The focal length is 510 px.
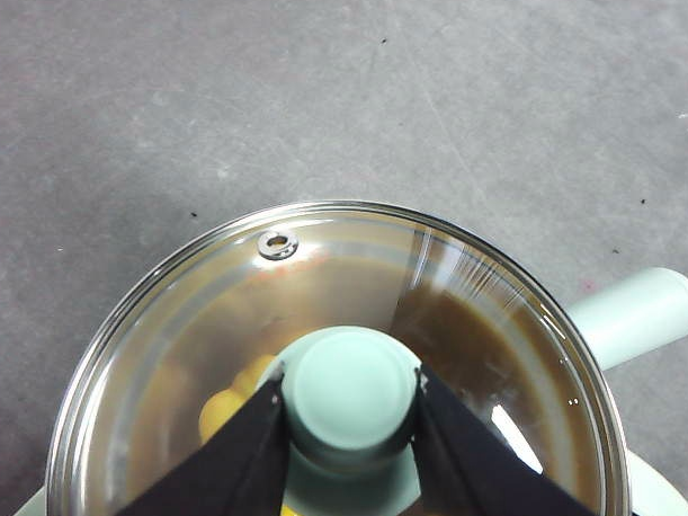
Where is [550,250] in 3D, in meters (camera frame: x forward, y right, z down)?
(0.356, 0.144, -0.005)

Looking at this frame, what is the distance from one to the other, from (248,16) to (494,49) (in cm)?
21.4

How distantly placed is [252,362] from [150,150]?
256mm

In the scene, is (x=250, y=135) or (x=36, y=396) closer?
(x=36, y=396)

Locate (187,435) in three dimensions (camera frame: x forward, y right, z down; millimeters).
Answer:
(163, -49, 56)

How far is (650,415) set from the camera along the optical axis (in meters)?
0.308

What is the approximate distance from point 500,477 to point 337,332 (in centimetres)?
4.9

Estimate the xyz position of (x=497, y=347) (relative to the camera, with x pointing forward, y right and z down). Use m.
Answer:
(0.173, 0.052, 0.030)

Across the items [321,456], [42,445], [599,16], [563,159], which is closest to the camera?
[321,456]

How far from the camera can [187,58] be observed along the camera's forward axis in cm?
41.9

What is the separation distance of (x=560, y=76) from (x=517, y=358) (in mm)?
347

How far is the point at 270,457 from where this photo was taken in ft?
0.325

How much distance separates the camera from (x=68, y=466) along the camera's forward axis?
0.142m

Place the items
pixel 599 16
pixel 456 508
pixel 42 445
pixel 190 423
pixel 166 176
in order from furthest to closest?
pixel 599 16, pixel 166 176, pixel 42 445, pixel 190 423, pixel 456 508

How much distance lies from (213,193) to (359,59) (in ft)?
0.569

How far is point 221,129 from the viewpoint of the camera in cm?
38.9

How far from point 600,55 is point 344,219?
387 millimetres

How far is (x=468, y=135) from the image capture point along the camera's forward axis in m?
0.399

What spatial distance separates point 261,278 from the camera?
174 mm

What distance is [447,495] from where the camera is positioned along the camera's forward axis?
0.091m

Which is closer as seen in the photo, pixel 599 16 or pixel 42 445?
pixel 42 445

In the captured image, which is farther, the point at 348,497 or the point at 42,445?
the point at 42,445

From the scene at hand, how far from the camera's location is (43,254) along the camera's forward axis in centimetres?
33.5
